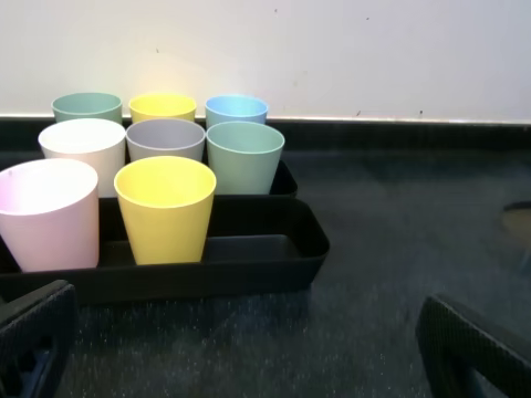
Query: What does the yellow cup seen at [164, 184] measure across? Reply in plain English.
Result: Close to 6.1cm.
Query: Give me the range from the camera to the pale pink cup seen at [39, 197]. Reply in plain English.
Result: Estimated at 27.4cm.
